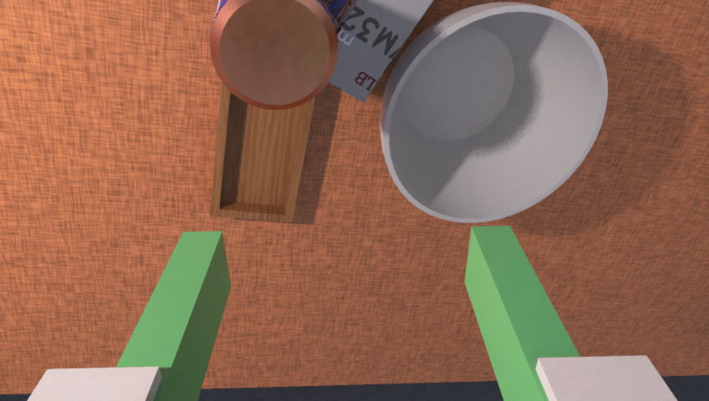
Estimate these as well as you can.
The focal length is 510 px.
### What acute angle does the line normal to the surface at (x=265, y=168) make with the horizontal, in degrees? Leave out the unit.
90

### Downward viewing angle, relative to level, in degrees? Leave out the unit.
56

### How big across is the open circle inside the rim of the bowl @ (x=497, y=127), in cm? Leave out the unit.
14

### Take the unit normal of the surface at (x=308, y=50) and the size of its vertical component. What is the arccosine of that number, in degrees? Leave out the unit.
0

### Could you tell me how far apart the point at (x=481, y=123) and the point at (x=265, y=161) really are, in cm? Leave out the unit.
17

